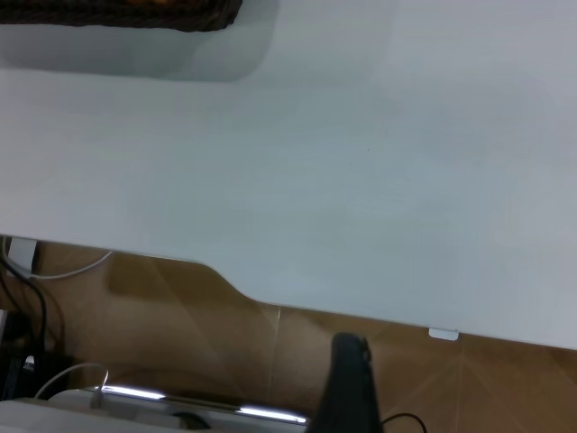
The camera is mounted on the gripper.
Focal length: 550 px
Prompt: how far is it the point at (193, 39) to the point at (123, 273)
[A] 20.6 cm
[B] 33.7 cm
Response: B

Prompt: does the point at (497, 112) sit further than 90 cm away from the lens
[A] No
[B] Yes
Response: A

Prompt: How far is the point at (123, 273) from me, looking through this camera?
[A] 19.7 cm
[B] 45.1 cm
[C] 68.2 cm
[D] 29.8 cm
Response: C

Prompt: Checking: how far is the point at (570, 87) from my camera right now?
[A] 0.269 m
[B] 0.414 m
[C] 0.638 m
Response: B

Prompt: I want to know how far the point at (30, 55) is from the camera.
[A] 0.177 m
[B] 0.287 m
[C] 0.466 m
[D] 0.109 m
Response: C

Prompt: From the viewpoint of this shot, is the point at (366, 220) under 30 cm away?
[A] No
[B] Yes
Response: A

